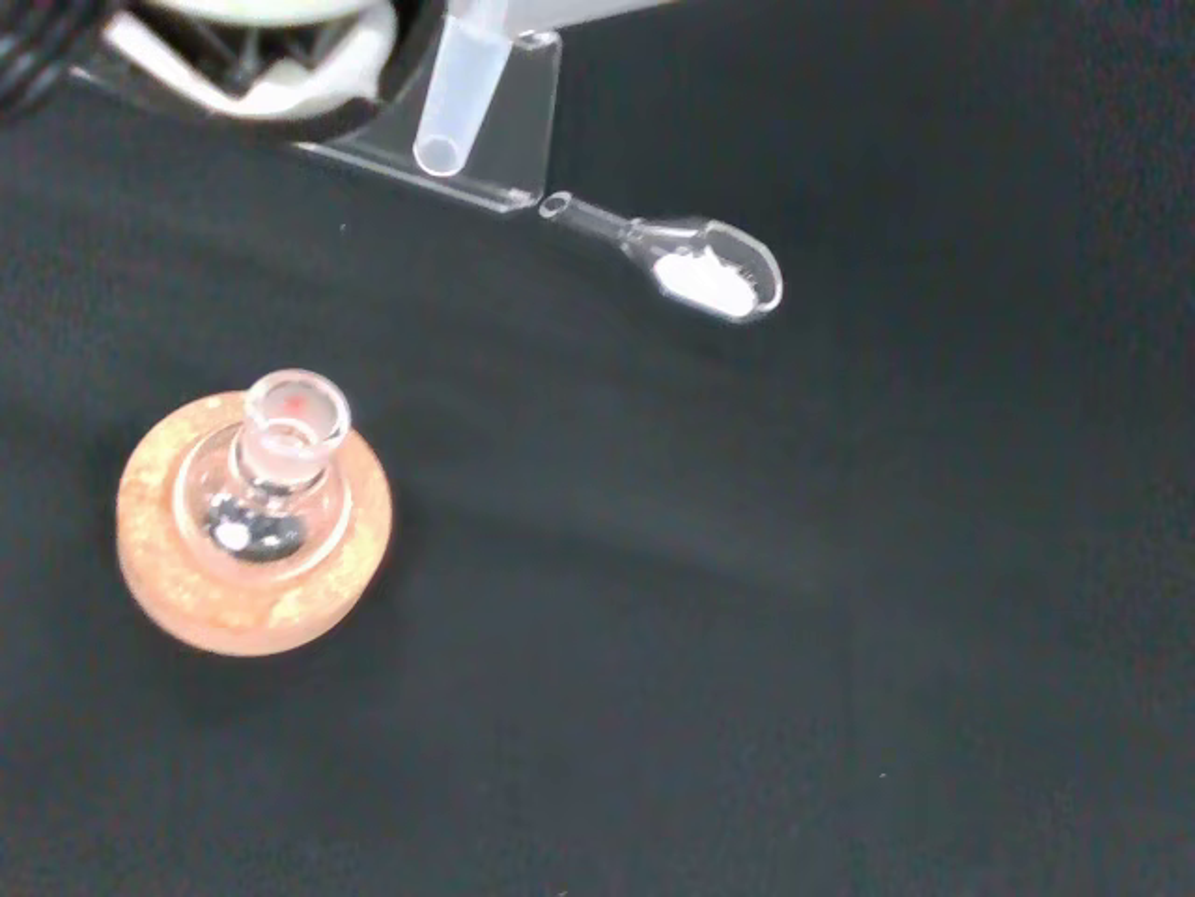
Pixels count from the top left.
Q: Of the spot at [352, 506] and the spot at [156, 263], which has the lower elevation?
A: The spot at [156, 263] is lower.
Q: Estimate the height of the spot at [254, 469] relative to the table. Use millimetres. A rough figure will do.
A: Its height is 67 millimeters.
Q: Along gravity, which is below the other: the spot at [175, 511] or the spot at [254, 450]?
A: It's the spot at [175, 511].
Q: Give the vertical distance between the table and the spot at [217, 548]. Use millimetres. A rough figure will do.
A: Its height is 31 millimeters.
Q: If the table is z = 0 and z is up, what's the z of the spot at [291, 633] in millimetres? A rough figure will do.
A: It's 18 millimeters up.
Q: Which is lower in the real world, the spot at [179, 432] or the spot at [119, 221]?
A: It's the spot at [119, 221].
